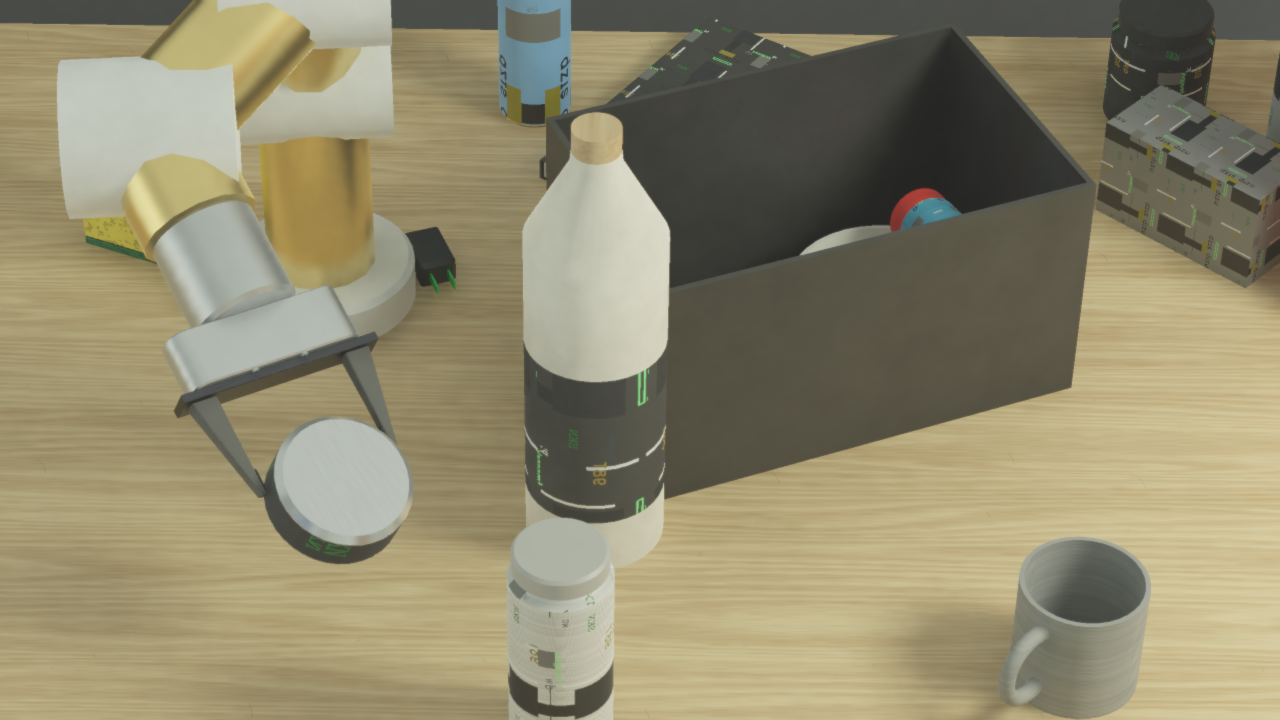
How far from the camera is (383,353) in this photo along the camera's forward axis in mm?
2272

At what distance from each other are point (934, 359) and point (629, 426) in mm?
248

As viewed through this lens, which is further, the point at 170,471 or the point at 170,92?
the point at 170,471

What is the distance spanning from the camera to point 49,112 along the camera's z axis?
2.483 meters

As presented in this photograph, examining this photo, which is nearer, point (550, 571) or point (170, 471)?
point (550, 571)

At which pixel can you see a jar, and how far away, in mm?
(1159, 51), 2421 mm

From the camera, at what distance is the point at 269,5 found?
80.52 inches

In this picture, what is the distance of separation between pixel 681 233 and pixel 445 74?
317 millimetres

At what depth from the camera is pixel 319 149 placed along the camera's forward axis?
7.198 ft

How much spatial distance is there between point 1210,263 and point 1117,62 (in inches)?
7.31

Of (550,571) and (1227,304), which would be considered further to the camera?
(1227,304)

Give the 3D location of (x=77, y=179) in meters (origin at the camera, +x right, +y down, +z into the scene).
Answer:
(-0.339, -0.109, 2.020)

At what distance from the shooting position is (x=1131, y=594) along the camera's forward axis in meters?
2.024

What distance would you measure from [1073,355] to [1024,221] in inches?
5.33

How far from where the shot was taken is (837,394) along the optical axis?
2.166 m

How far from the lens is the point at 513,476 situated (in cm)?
217.7

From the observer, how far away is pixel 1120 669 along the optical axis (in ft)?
6.549

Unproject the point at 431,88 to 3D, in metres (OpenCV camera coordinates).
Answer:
(-0.157, -0.204, 2.513)

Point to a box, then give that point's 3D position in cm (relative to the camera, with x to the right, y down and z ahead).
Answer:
(1194, 184), at (38.5, -12.2, 232.5)
